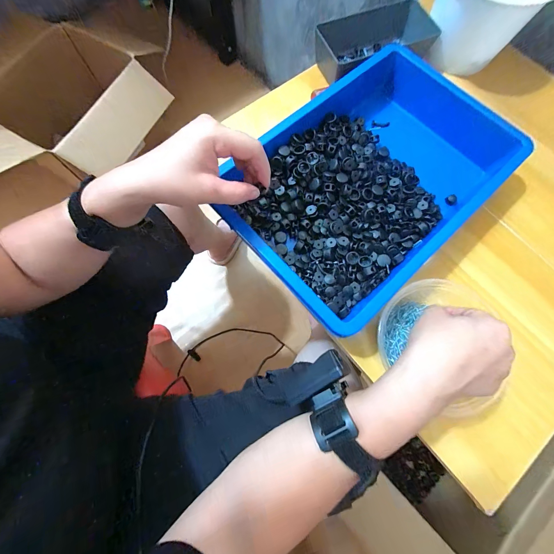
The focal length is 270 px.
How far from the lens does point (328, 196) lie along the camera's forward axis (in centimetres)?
35.3

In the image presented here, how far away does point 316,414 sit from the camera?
0.830ft

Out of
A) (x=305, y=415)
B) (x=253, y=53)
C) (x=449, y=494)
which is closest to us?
(x=305, y=415)

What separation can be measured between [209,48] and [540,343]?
4.366 feet

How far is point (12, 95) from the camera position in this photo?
30.34 inches

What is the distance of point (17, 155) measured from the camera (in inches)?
25.53

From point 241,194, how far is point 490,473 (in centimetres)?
40.3

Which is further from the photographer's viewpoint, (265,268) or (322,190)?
(265,268)

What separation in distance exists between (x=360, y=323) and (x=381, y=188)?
0.196m

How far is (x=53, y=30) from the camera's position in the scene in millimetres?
721

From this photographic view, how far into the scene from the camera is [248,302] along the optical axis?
0.849 meters

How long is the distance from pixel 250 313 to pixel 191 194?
62.8 cm

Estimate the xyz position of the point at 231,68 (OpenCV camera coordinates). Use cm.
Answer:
(-18.9, -86.1, 112.8)

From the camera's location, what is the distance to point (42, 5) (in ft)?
2.112

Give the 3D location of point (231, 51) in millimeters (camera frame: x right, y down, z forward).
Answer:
(-176, -876, 1062)

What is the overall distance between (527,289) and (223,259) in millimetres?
722

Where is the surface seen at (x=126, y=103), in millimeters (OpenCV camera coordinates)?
(-423, -487, 768)

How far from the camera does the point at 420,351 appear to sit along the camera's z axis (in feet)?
0.737

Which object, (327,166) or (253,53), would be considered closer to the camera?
(327,166)

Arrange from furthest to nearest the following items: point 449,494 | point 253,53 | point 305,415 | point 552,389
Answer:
1. point 253,53
2. point 449,494
3. point 552,389
4. point 305,415

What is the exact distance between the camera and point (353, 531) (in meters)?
0.715

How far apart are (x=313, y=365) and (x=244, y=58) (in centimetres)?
124.8
